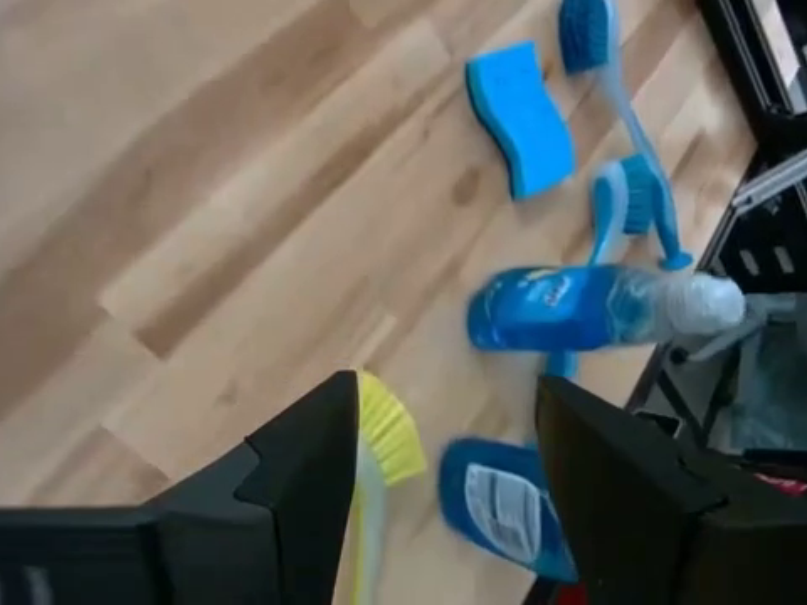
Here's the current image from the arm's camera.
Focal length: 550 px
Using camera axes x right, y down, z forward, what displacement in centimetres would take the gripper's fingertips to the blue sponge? (7.7, -15.3, 29.2)
